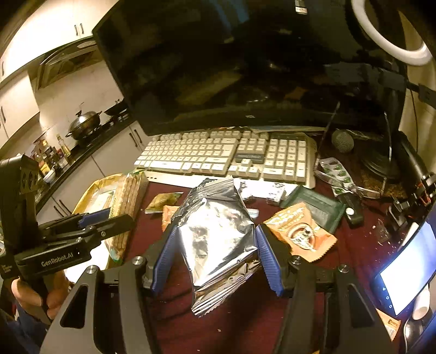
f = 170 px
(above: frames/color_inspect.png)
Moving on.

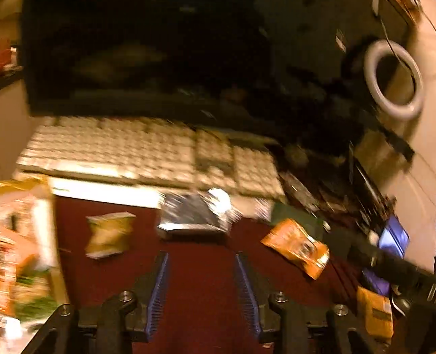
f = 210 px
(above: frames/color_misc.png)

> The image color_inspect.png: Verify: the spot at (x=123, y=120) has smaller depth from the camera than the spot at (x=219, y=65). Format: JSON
{"answer": false}
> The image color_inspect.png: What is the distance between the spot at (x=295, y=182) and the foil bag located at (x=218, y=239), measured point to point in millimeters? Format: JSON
{"answer_mm": 199}
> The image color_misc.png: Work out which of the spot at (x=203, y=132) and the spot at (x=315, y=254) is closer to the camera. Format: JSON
{"answer": "spot at (x=315, y=254)"}
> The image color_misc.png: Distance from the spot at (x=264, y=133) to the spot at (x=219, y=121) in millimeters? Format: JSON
{"answer_mm": 98}
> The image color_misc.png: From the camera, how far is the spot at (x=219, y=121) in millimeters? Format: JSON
{"answer_mm": 377}
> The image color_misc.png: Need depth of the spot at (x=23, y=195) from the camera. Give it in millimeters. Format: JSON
{"answer_mm": 180}
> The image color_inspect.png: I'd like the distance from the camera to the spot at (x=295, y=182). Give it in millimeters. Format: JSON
{"answer_mm": 256}
